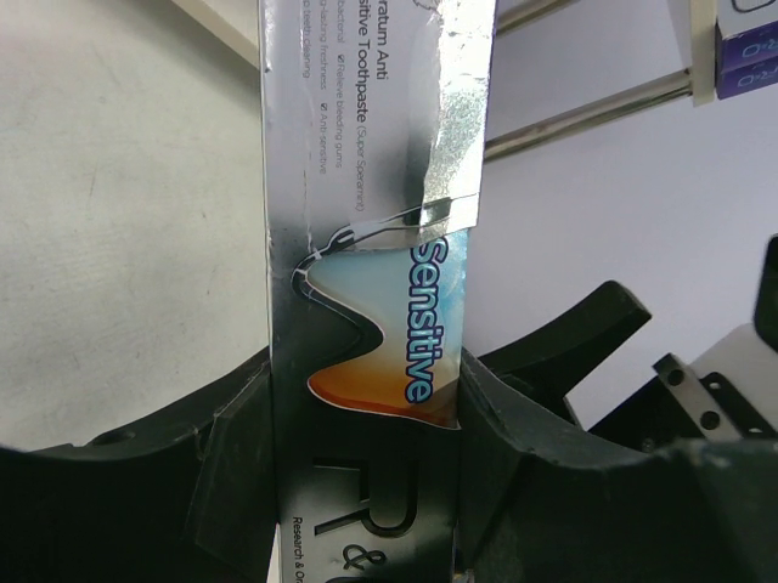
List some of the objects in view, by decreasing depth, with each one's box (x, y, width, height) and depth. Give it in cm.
metal rod: [485, 69, 207, 94], 40.8 cm
purple box: [716, 57, 62, 43], 36.6 cm
purple box: [717, 22, 61, 51], 34.0 cm

